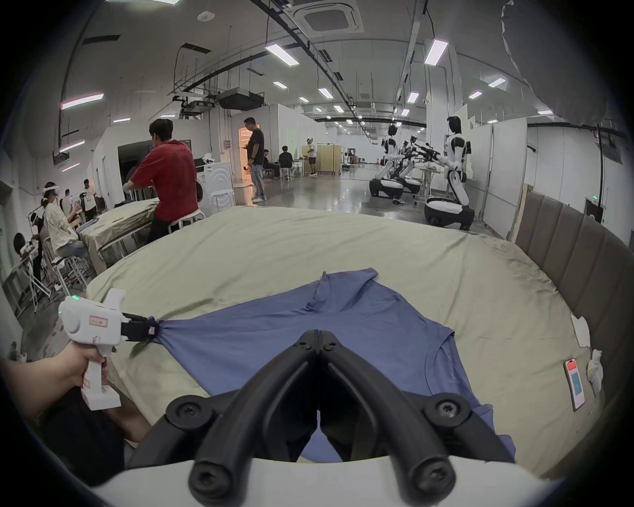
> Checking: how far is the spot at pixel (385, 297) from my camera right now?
42.7 cm or so.
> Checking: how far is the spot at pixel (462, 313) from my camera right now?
36.1 cm or so.
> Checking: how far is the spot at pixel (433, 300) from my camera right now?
41.3 cm or so.
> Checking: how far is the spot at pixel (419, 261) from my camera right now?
58.7 cm or so.
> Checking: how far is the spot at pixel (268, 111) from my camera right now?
577.6 cm or so.
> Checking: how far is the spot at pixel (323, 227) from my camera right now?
87.1 cm or so.
